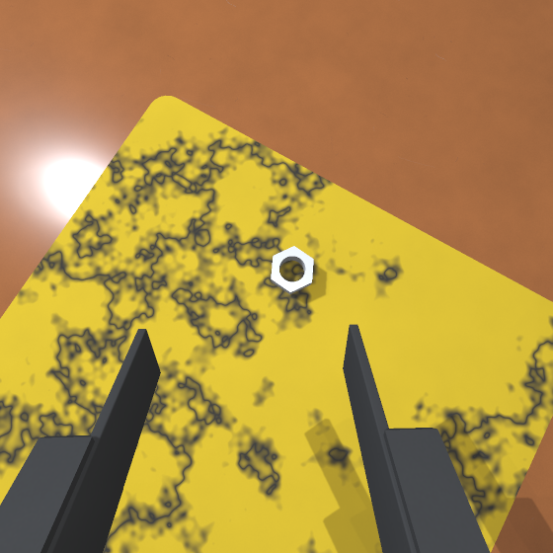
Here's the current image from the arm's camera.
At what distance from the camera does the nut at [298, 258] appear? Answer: Estimated at 213 millimetres.
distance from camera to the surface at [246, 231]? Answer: It's roughly 229 millimetres from the lens.
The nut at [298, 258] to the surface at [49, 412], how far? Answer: Roughly 184 millimetres in a straight line.
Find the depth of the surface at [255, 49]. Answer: It's roughly 250 millimetres from the lens.
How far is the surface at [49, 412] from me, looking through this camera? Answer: 213 millimetres.
